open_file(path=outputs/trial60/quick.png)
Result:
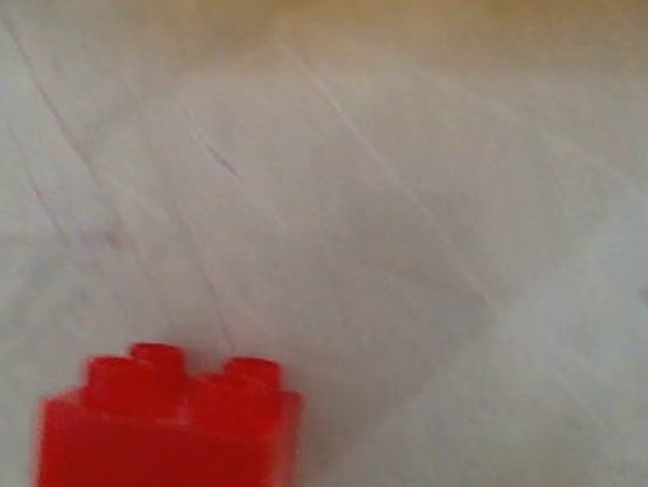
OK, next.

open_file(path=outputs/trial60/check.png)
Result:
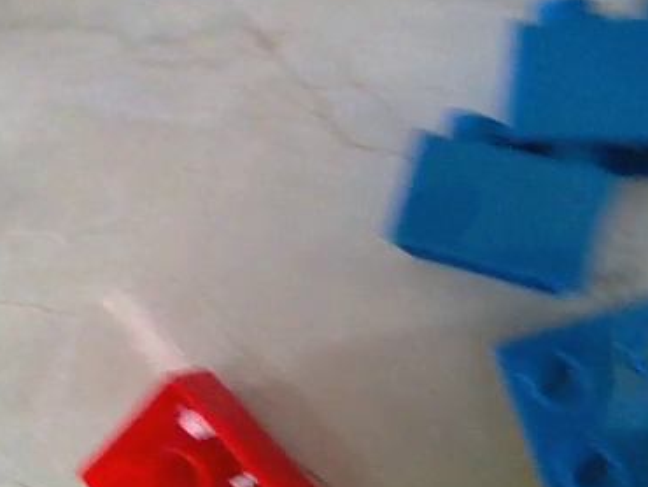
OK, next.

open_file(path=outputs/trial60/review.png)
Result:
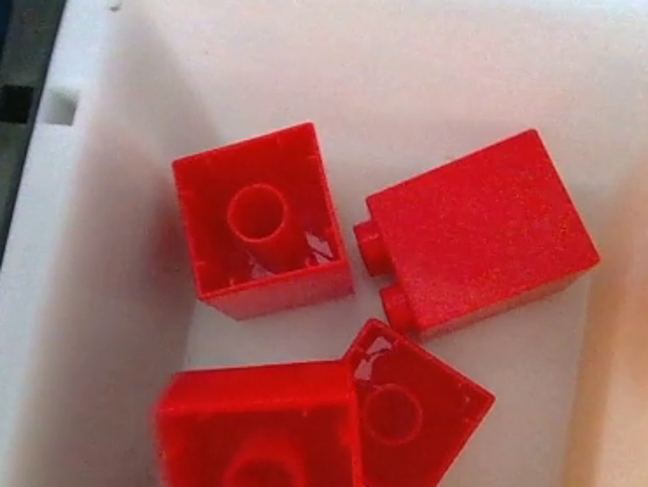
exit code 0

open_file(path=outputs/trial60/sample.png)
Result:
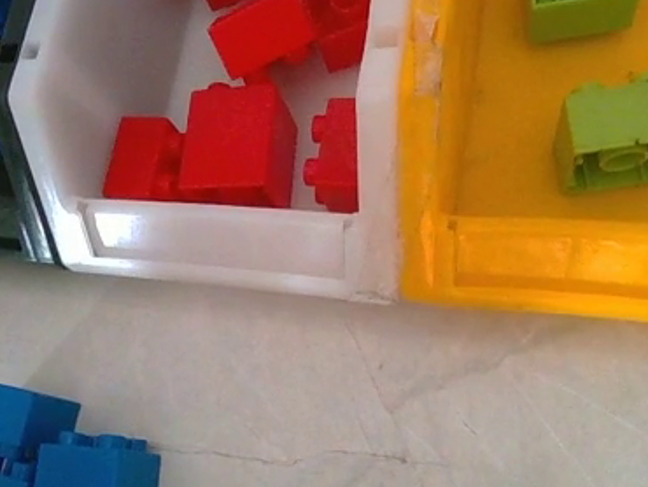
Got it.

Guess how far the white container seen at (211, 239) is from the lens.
21.9 cm.

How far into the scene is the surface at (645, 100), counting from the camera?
20.9 cm.

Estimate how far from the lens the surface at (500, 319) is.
23.1 cm.

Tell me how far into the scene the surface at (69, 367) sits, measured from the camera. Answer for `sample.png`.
26.1 cm.

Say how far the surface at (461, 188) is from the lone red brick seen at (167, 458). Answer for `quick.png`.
6.1 cm.

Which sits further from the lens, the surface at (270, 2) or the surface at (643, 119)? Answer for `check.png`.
The surface at (270, 2).

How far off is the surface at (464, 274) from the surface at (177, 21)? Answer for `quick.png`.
6.3 cm.

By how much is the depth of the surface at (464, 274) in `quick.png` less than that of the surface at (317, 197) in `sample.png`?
12.5 cm.

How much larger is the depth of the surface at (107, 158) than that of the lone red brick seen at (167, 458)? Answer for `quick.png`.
3.1 cm.

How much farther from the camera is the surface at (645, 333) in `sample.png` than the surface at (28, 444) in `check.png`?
5.5 cm.

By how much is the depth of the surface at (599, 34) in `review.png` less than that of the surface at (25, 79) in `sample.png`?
9.2 cm.

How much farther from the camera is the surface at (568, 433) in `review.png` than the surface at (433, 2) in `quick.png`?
5.7 cm.

